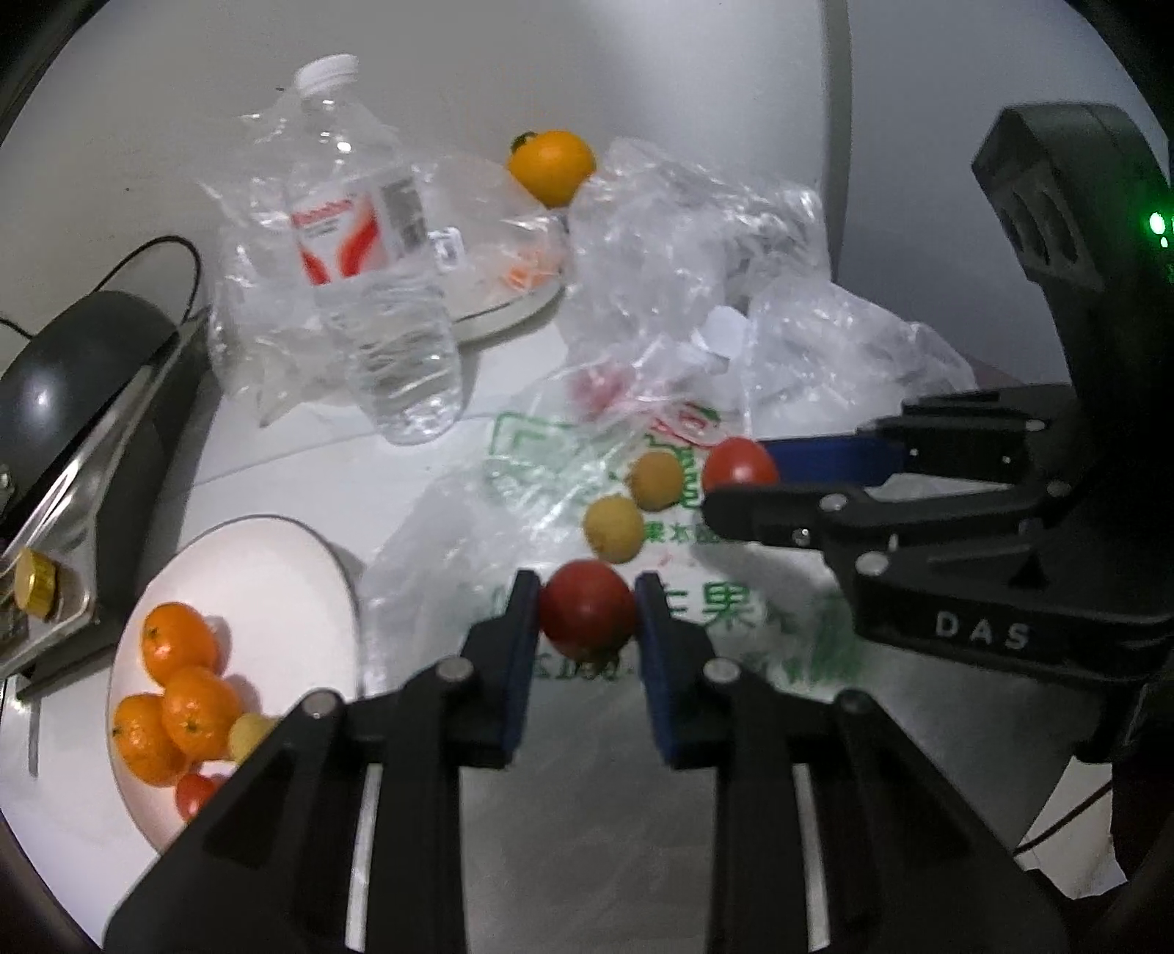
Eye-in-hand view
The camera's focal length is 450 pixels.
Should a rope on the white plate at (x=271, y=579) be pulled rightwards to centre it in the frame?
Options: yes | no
yes
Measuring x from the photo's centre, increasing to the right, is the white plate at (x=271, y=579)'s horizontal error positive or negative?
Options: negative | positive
negative
